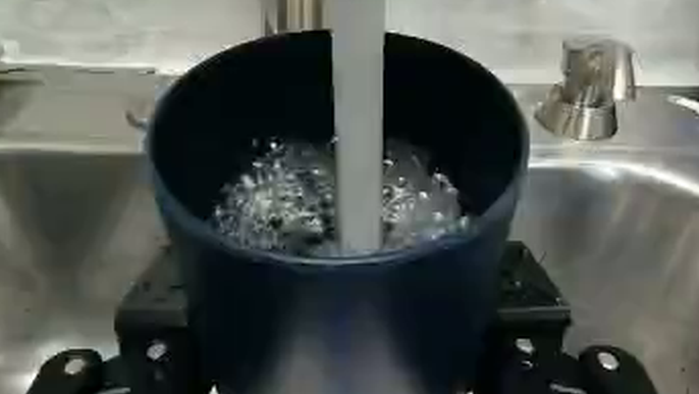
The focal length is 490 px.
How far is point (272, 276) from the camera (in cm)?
7.5
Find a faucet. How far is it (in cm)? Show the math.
Pixel: (577, 109)
Opposite edges: (571, 138), (610, 39)
Apparent span = √((610 − 571)² + (138 − 39)²) = 106 px
Physical span ≈ 6.9 cm
Distance from the camera = focal length × physical span / apparent span = 490 × 6.9 / 106 = 31.9 cm
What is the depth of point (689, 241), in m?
0.307
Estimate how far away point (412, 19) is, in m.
0.400
